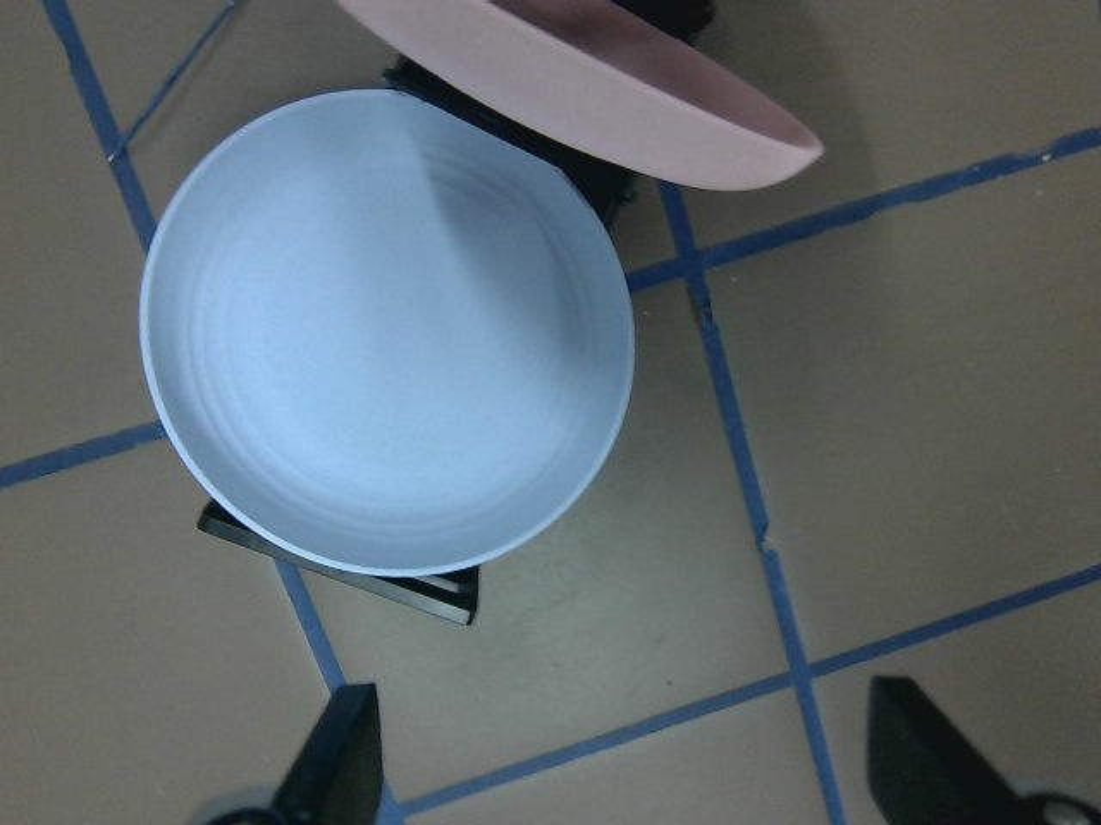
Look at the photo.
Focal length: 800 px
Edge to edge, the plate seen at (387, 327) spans 20.2 centimeters.
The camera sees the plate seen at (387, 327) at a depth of 34.6 centimeters.
